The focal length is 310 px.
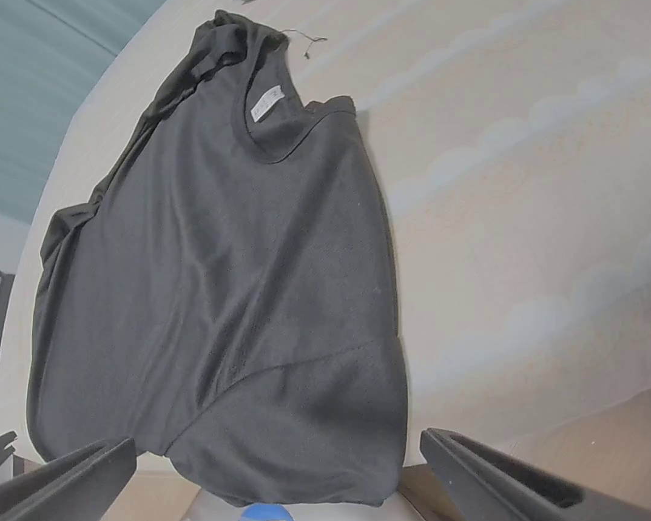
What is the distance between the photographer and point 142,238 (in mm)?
267

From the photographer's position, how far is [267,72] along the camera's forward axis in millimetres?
249

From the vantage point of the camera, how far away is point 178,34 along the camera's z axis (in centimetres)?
49.0

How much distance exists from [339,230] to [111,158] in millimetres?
458

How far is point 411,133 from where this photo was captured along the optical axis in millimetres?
158

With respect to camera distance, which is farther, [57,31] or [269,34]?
[57,31]

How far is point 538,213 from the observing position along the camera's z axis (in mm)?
113

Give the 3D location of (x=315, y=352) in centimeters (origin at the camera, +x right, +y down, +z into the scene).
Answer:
(-0.4, 4.1, 13.9)

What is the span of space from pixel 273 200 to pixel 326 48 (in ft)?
0.463

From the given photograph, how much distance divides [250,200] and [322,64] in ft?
0.400

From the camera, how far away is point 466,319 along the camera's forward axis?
0.378 ft

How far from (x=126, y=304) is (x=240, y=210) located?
149mm

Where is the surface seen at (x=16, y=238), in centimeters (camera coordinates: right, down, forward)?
(-236.6, -21.7, 172.2)

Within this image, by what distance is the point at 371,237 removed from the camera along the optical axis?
146mm

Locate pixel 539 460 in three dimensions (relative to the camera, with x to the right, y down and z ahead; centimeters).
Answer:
(8.1, 7.0, 9.3)

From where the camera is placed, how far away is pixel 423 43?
0.580ft

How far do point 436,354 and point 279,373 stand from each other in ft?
0.236

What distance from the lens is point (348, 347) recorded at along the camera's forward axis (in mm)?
132

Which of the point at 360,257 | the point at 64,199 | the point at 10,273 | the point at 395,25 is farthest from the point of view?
the point at 10,273

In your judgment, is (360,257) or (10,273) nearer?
(360,257)

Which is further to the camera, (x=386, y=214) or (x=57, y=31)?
(x=57, y=31)

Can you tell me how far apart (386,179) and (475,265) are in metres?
0.062

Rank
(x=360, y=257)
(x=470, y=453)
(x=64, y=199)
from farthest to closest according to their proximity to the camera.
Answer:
(x=64, y=199) → (x=360, y=257) → (x=470, y=453)
